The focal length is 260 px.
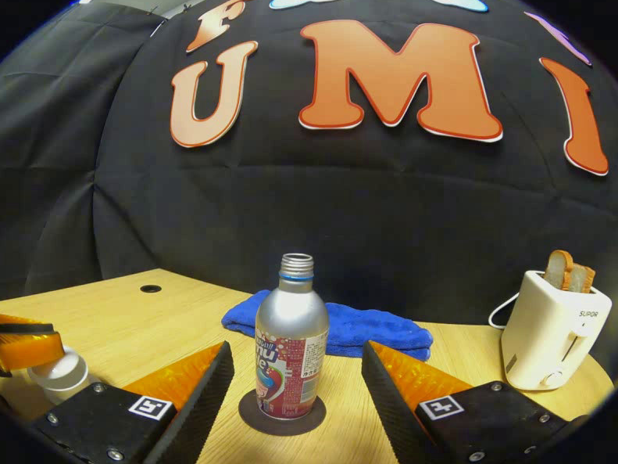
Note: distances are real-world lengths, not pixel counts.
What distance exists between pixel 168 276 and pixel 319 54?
0.709 meters

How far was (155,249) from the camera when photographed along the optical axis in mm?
637

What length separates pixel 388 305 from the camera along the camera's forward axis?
445mm

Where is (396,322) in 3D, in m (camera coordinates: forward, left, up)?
(0.390, -0.153, -0.175)

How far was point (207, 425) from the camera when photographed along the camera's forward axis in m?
0.073

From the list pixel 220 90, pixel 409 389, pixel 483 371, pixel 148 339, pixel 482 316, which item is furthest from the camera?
pixel 220 90

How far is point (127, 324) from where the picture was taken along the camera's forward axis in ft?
1.090

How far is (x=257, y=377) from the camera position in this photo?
0.182 metres

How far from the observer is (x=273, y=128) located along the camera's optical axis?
0.449 metres

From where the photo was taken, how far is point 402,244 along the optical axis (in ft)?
1.342

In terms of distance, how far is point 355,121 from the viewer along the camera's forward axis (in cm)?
38.8

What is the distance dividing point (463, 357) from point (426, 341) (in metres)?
0.093

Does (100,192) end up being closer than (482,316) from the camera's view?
No

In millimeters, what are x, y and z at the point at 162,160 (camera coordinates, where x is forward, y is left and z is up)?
(577, 393, 227)

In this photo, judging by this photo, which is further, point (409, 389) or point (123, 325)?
point (123, 325)

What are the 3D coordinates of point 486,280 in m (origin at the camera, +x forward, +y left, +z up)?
(0.364, -0.322, -0.094)

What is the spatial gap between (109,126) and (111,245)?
0.538 metres

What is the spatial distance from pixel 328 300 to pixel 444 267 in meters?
0.234

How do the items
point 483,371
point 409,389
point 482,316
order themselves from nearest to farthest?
point 409,389
point 483,371
point 482,316

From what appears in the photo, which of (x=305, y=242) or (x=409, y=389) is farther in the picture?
(x=305, y=242)

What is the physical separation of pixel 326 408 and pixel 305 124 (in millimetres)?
492

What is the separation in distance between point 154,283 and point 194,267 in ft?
0.402

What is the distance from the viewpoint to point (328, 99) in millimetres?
397
